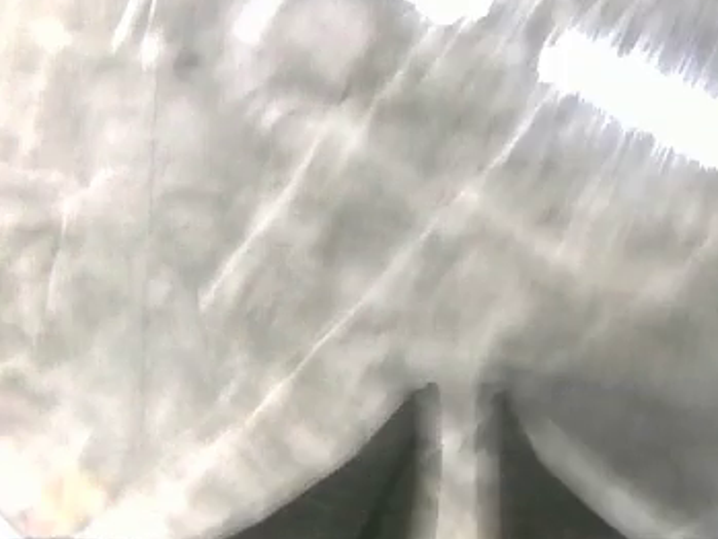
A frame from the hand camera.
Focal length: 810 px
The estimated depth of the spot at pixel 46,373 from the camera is 11.2 in.
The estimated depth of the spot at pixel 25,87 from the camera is 9.0 in.
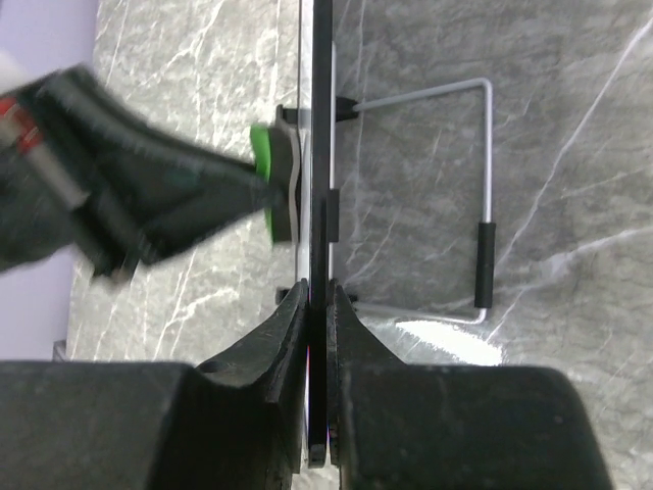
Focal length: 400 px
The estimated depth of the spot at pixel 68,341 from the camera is 29.0 in.
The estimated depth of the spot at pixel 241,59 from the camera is 15.7 in.
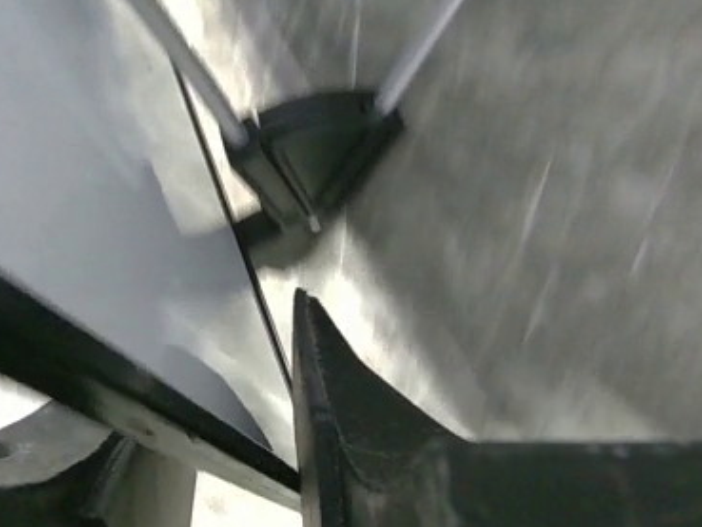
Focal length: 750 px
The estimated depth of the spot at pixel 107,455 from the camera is 3.0 in.
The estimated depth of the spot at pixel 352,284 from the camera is 8.1 in.
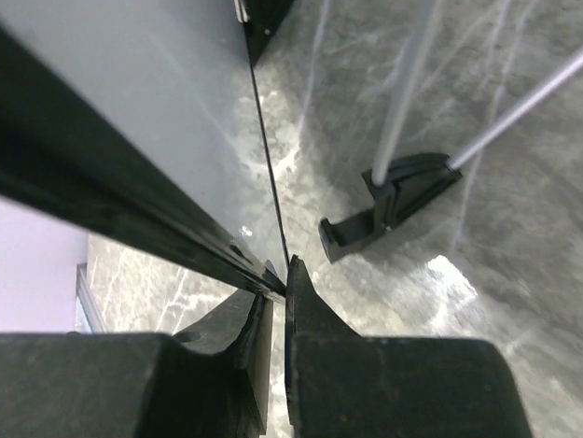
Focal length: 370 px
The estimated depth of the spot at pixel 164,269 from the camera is 15.9 in.
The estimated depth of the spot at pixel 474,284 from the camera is 6.0 in.
